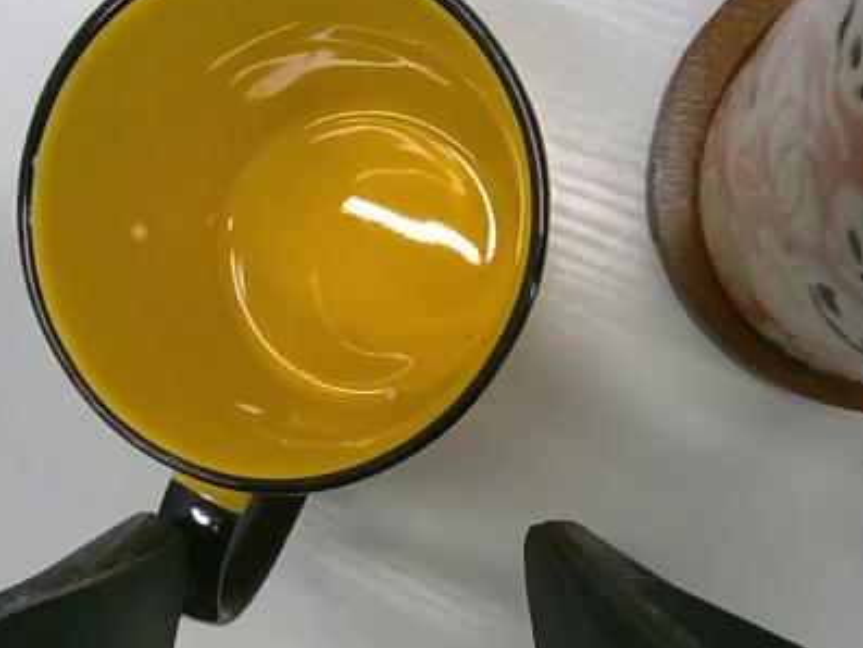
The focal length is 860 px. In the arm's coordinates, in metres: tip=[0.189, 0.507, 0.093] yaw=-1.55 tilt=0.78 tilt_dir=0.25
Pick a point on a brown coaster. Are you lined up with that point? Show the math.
Brown coaster: at (724, 42)
Where the gripper would land, going straight down: (419, 473)
Gap right in the picture ≈ 0.068 m
Gap up in the picture ≈ 0.101 m
Picture right, in the arm's axes = (cos(yaw), sin(yaw)) = (cos(-1.55), sin(-1.55)) = (0.021, -1.000)
Picture up, in the arm's axes = (-sin(yaw), cos(yaw)) = (1.000, 0.021)
Move = gap right · picture right + gap up · picture up = 0.068 · (0.021, -1.000) + 0.101 · (1.000, 0.021) = (0.102, -0.066) m
Target = tip + move = (0.189, 0.507) + (0.102, -0.066) = (0.291, 0.441) m
Length of the move = √(0.102² + (-0.066)²) = 0.121 m
Lined up (within 0.02 m)? 0.121 ≥ 0.02, so no
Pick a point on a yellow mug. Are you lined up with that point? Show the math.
Yellow mug: at (283, 190)
Where the gripper would land, going straight down: (419, 473)
Gap right in the picture ≈ -0.018 m
Gap up in the picture ≈ 0.063 m
Picture right, in the arm's axes = (cos(yaw), sin(yaw)) = (cos(-1.55), sin(-1.55)) = (0.021, -1.000)
Picture up, in the arm's axes = (-sin(yaw), cos(yaw)) = (1.000, 0.021)
Move = gap right · picture right + gap up · picture up = -0.018 · (0.021, -1.000) + 0.063 · (1.000, 0.021) = (0.063, 0.019) m
Target = tip + move = (0.189, 0.507) + (0.063, 0.019) = (0.252, 0.526) m
Length of the move = √(0.063² + 0.019²) = 0.066 m
Lined up (within 0.02 m)? 0.066 ≥ 0.02, so no
